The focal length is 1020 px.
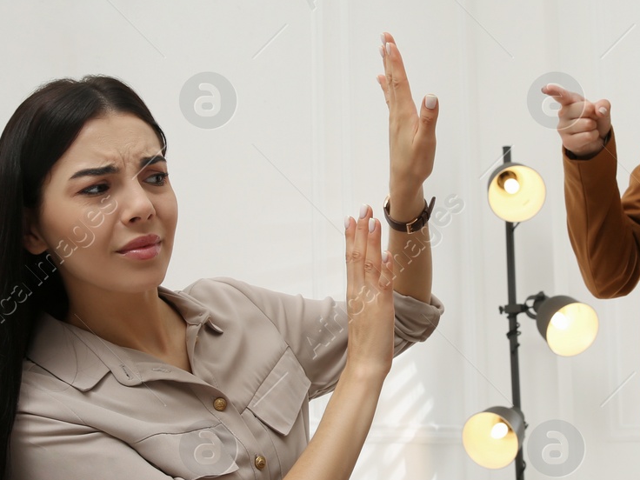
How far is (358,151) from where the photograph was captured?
11.4 ft

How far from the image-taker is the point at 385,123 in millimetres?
3593

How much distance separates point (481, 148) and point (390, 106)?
107 inches

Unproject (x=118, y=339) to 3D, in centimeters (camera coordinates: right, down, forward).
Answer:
(-27, 13, 137)

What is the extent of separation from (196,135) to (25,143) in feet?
4.55

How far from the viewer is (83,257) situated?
131cm

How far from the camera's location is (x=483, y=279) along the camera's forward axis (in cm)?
405

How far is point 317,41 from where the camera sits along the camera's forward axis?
10.7 ft

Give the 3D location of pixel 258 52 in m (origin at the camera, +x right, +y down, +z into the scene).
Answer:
(-0.18, -0.54, 3.00)

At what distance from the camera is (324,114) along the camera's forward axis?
10.7 ft

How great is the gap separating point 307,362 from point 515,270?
7.84ft

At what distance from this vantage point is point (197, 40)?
2.75 m

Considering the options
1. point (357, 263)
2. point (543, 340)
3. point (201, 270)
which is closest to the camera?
point (357, 263)

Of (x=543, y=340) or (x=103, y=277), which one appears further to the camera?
(x=543, y=340)

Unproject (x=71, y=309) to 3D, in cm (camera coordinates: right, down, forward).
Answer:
(-33, 9, 139)

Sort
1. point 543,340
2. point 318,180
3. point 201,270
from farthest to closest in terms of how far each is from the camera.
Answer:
point 543,340
point 318,180
point 201,270

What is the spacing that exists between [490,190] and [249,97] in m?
0.98

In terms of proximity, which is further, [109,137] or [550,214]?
[550,214]

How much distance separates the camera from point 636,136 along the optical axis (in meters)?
3.73

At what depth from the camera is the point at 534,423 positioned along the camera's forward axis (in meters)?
3.82

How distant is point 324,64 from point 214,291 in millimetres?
1875

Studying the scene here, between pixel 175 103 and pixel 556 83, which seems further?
pixel 556 83

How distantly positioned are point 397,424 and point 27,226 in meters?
2.28
